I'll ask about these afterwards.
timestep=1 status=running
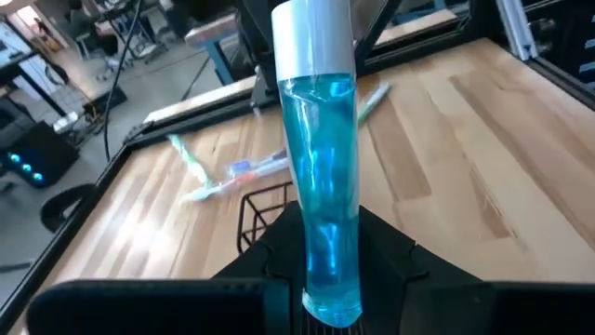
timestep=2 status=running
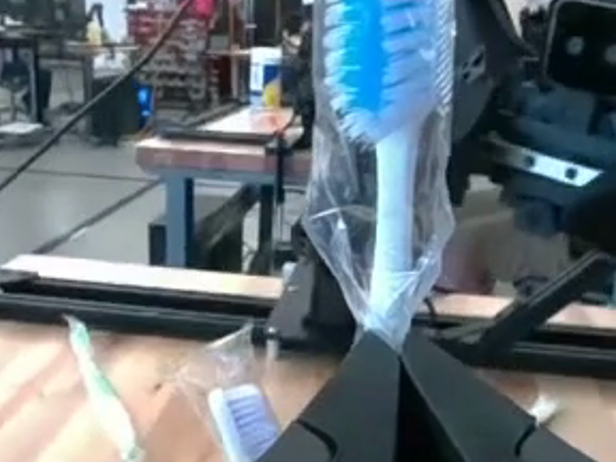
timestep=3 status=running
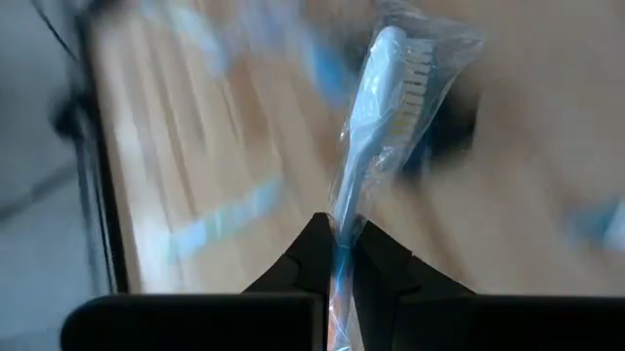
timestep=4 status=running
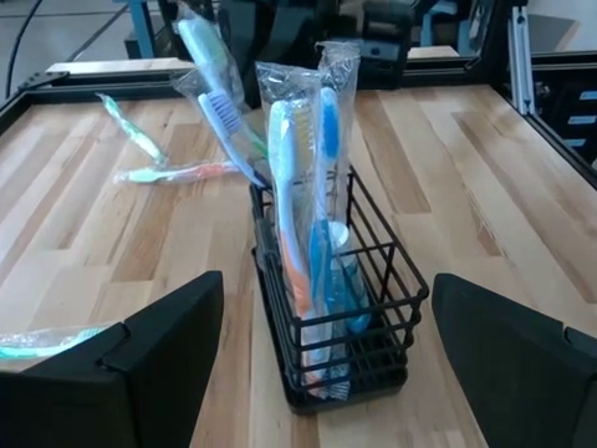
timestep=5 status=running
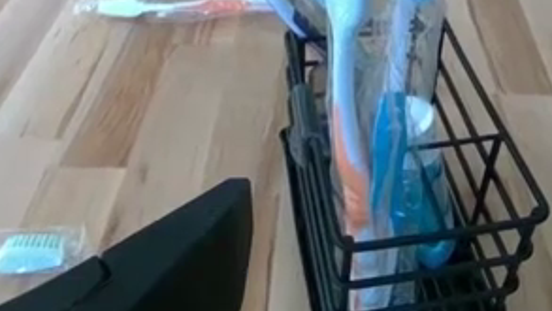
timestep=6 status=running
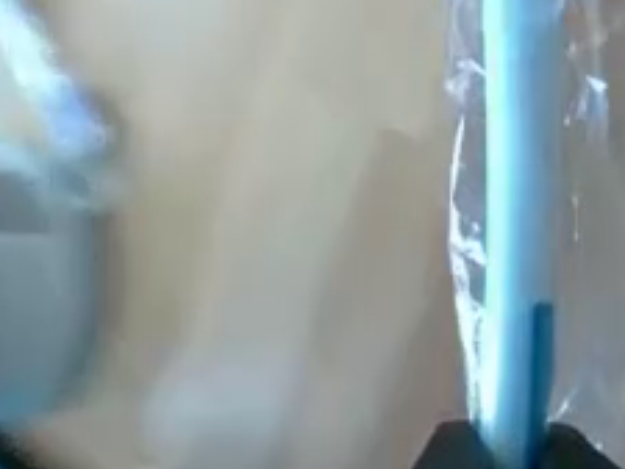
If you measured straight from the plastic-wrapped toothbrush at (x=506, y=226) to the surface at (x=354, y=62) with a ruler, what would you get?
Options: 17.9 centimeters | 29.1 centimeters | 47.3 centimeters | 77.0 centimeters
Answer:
17.9 centimeters
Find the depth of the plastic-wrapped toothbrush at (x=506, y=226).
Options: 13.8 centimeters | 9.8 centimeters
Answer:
9.8 centimeters
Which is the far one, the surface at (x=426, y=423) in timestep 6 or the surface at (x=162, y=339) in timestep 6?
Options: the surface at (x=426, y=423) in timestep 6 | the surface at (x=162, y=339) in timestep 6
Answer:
the surface at (x=162, y=339) in timestep 6
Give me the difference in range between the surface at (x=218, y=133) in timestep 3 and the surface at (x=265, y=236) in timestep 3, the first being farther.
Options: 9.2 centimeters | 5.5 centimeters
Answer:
5.5 centimeters
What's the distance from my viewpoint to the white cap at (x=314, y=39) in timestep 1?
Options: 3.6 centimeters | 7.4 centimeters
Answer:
7.4 centimeters
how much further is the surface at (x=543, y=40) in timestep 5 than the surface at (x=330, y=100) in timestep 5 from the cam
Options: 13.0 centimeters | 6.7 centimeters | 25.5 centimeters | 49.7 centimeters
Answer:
25.5 centimeters
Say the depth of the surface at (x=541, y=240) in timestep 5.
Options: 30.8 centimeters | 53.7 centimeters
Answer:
30.8 centimeters
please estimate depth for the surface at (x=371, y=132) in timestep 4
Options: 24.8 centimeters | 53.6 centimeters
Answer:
53.6 centimeters
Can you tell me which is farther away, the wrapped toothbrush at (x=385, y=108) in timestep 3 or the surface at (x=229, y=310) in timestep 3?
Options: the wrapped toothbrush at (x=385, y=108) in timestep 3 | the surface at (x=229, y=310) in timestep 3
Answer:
the wrapped toothbrush at (x=385, y=108) in timestep 3
